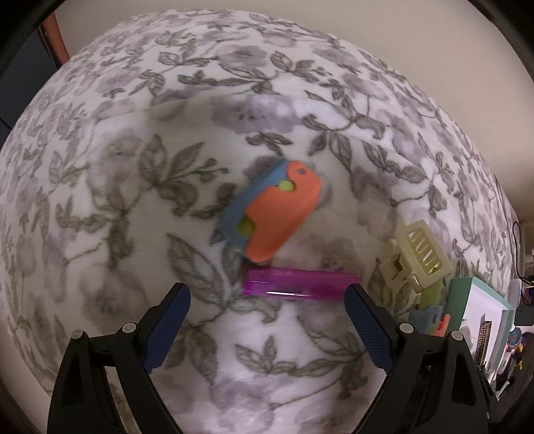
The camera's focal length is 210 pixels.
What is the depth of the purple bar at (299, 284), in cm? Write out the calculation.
Actual size ≈ 1.9 cm
Edge pixels: (299, 299), (301, 269)
Size in pixels = √((301 - 299)² + (299 - 269)²) = 30 px
Distance = focal length × actual size / size in pixels = 210 × 1.9 / 30 = 13.3 cm
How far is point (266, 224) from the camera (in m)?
0.121
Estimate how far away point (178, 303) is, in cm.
9.5
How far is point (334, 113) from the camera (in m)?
0.163
